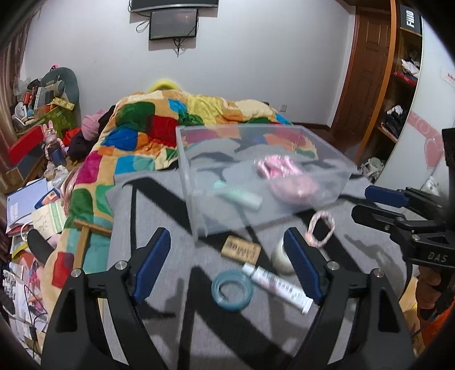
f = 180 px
1. Could you tell me how long the brown eraser seen at (241, 250) is in the real world?
0.041 m.
2. How far away does the mint green tube seen at (242, 195) sit from the point where this was shot?
0.172 m.
